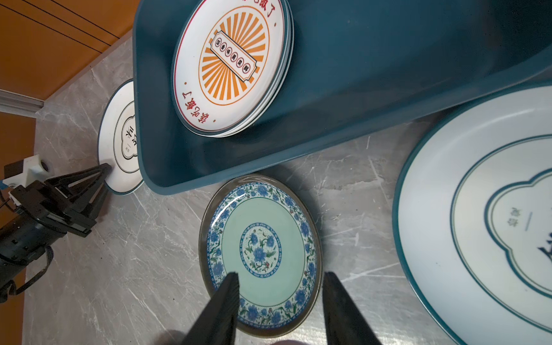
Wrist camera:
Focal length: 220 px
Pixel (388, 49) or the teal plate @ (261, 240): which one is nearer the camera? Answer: pixel (388, 49)
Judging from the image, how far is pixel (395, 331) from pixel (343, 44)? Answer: 246 mm
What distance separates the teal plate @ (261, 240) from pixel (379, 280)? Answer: 120 mm
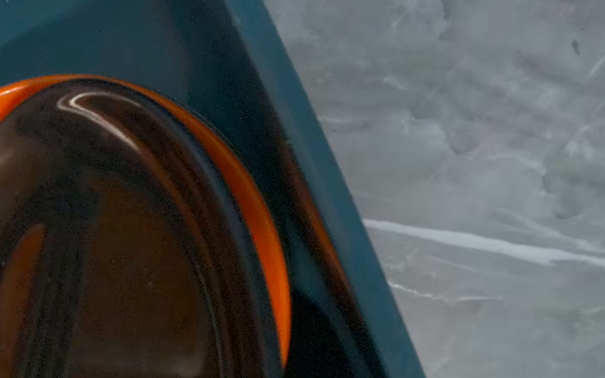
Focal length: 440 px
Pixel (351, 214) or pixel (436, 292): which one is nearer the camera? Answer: pixel (351, 214)
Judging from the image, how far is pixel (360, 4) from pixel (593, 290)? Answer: 127 mm
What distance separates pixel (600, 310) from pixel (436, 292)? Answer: 55 mm
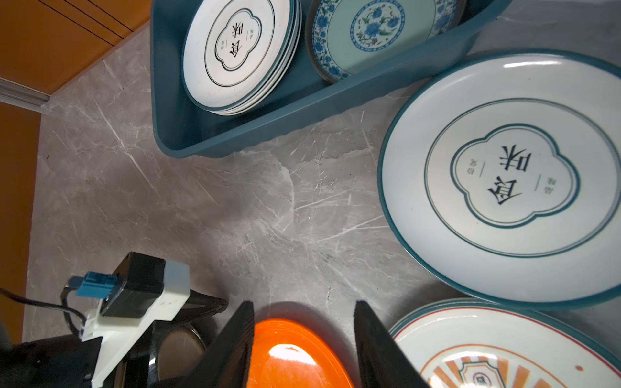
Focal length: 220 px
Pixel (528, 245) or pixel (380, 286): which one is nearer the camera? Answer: pixel (528, 245)
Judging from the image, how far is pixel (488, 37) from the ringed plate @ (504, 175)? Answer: 118 mm
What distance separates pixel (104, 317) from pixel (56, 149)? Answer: 621 mm
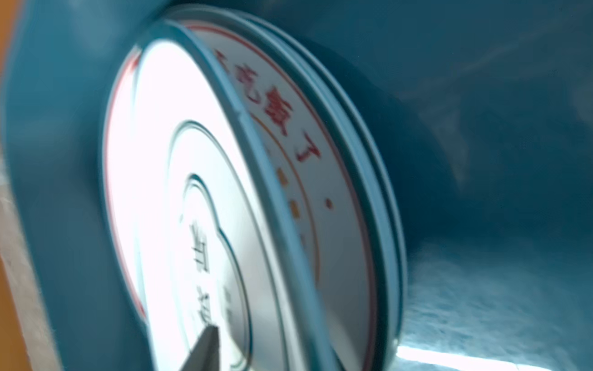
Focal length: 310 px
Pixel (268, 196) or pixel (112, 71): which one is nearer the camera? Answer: pixel (268, 196)
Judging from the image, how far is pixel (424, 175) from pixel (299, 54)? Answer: 56 mm
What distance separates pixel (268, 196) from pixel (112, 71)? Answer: 141 mm
